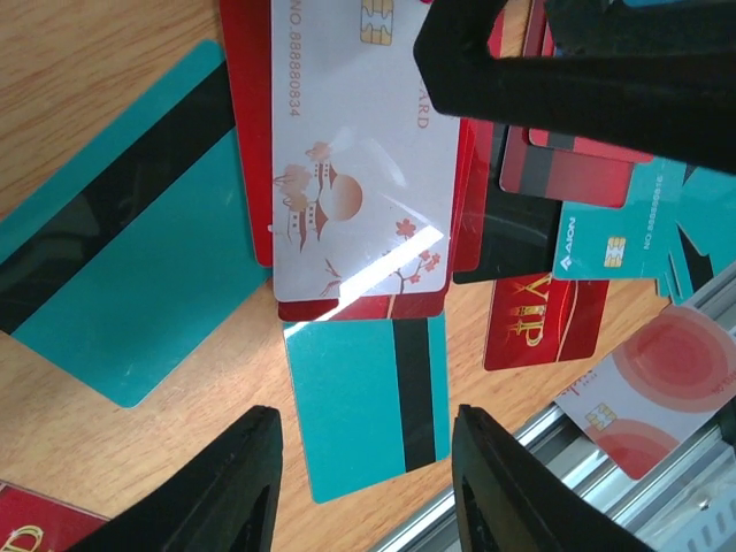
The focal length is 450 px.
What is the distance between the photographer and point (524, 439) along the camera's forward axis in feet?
0.68

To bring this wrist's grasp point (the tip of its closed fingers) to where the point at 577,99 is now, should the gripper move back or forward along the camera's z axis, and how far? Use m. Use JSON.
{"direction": "back", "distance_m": 0.035}

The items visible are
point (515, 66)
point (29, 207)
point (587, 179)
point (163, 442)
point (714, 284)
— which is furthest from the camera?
point (714, 284)

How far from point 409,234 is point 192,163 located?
0.205 feet

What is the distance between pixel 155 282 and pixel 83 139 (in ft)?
0.12

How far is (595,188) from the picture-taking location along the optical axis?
155mm

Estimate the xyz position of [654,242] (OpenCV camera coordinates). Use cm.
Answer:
(11.1, -1.2, 17.0)

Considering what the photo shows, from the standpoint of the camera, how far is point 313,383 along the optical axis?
0.460 feet

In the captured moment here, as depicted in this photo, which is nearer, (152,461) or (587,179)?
(152,461)

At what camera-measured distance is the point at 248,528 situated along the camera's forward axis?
8.2 cm

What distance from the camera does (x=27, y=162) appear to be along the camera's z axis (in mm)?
101

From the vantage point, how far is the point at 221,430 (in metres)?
0.13

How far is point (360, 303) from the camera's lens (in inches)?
5.33

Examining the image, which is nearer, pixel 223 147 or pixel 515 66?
pixel 515 66

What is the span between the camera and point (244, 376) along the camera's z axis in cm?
13.2

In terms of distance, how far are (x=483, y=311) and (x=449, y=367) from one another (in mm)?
23

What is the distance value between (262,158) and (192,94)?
2.2cm

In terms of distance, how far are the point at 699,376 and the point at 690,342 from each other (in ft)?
0.05

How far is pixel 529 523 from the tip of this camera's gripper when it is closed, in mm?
42

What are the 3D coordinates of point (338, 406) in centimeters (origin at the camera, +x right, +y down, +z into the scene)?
(-0.8, 4.3, 14.6)

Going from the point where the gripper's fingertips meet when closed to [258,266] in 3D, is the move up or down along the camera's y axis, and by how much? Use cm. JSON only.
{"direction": "up", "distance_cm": 3.6}

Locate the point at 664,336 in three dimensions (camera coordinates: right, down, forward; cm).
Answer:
(14.2, 3.0, 21.1)

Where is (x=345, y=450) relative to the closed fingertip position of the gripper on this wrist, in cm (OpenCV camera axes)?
(-0.7, 2.6, 5.6)

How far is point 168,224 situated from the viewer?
114mm

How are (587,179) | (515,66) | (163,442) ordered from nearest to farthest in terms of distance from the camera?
1. (515,66)
2. (163,442)
3. (587,179)

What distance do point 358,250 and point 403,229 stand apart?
1.5 cm

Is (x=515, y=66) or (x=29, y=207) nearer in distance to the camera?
(x=515, y=66)
